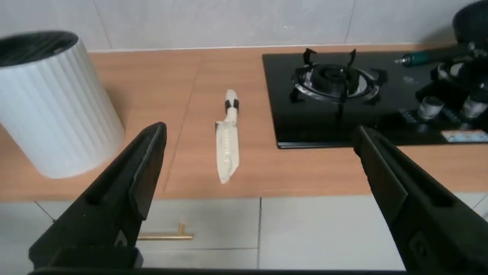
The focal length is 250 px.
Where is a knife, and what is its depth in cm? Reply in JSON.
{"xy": [228, 137], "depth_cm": 45.8}
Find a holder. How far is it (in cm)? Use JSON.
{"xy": [55, 99], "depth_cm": 33.7}
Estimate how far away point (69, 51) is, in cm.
34.3
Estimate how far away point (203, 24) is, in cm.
77.4
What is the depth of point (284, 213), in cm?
42.7
